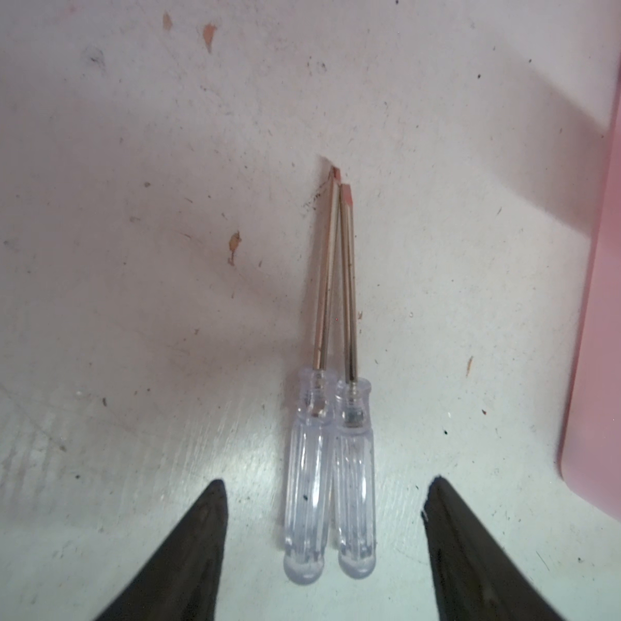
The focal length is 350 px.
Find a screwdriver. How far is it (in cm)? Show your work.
Location: (353, 428)
Edge pixels: (347, 184), (355, 577)
Apparent span = √((355 − 347)² + (577 − 184)²) = 393 px
Actual span ≈ 14.4 cm
Depth = focal length × actual span ÷ apparent span = 350 × 14.4 ÷ 393 = 12.8 cm
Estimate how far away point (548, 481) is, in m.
0.201
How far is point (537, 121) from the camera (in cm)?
17.5
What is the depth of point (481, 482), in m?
0.179
